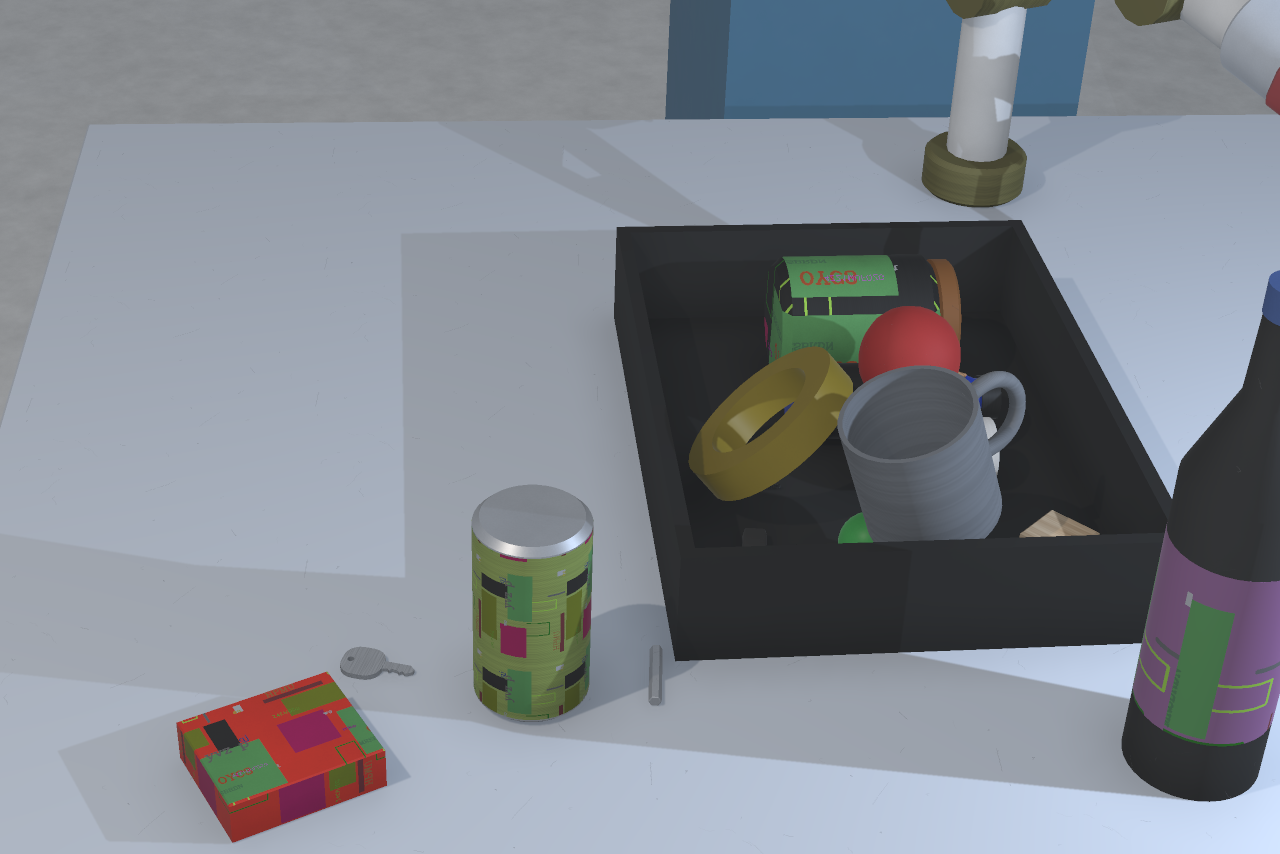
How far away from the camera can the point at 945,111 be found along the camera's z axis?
2.448 m

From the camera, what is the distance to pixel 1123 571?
1224mm

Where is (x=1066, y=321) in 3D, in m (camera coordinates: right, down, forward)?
(0.290, -0.072, 1.426)

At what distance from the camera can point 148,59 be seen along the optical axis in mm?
3745

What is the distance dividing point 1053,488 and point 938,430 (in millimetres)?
148

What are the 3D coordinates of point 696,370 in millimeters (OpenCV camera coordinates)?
(40, -40, 1494)

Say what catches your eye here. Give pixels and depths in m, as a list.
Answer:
- can [531, 602]: 1.127 m

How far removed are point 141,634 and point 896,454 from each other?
0.465 m

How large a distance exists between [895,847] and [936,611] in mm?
171

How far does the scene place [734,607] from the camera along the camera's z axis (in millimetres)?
1210

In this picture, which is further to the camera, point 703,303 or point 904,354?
point 703,303

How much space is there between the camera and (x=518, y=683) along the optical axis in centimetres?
115.8

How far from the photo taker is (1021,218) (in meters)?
1.715

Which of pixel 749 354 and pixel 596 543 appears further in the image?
pixel 749 354

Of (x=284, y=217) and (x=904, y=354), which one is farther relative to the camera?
(x=284, y=217)

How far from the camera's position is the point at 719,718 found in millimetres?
1186

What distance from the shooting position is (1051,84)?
244.1 centimetres

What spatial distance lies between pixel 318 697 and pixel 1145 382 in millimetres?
671
